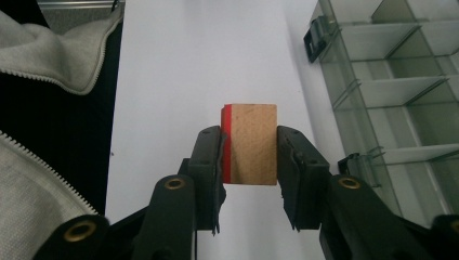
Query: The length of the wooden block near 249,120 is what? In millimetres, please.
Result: 29
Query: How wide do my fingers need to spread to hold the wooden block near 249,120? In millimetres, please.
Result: 19
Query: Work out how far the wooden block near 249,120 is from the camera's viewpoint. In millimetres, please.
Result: 87
